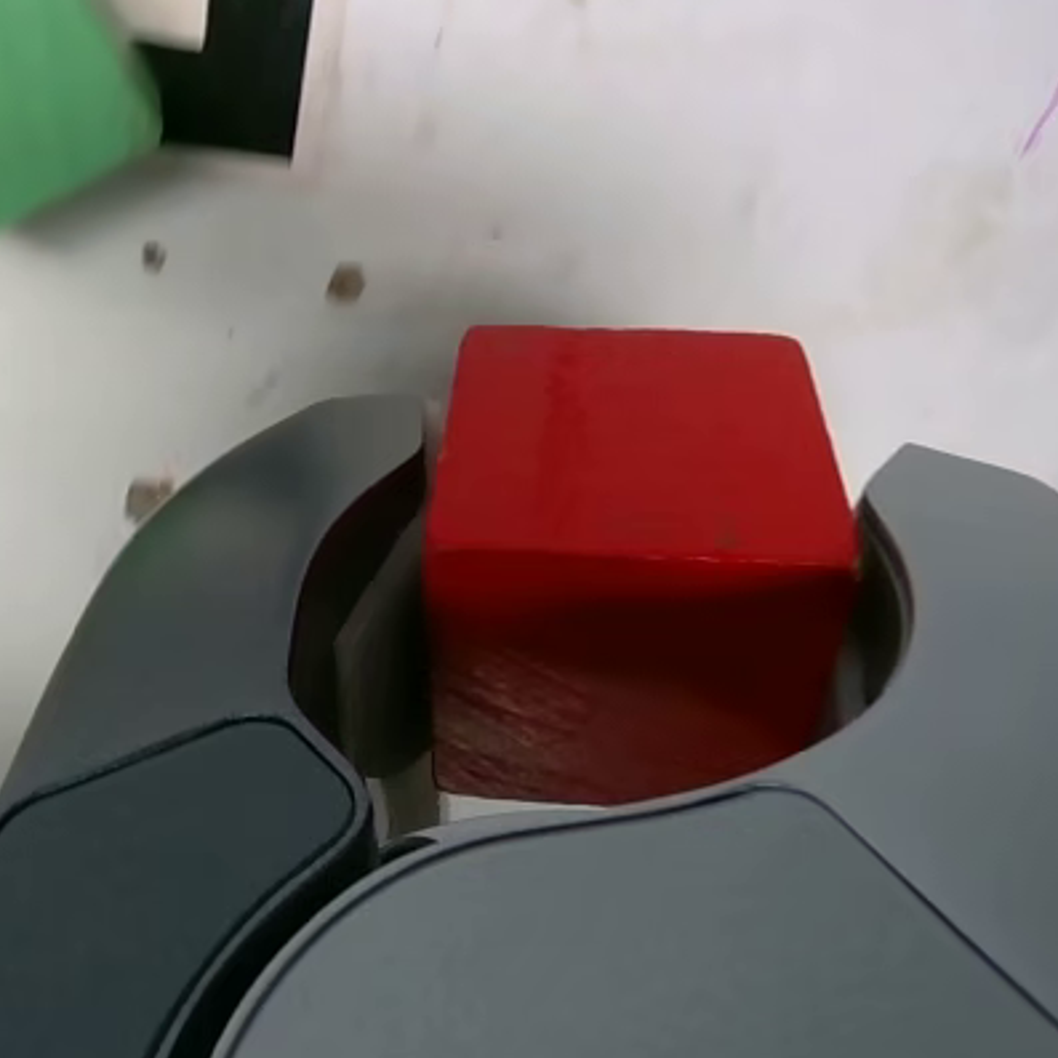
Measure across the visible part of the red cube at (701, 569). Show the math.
Actual size ≈ 3.8 cm
Endpoints: (422, 560), (853, 574)
Size in pixels = √((853 - 422)² + (574 - 560)²) = 431 px
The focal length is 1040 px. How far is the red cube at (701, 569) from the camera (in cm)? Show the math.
Depth = focal length · actual size / size in pixels = 1040 · 3.8 / 431 = 9.2 cm
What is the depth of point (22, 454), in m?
0.218
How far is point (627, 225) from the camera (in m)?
0.219
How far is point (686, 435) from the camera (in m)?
0.104
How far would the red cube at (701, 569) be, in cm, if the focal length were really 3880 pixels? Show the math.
Depth = focal length · actual size / size in pixels = 3880 · 3.8 / 431 = 34.2 cm
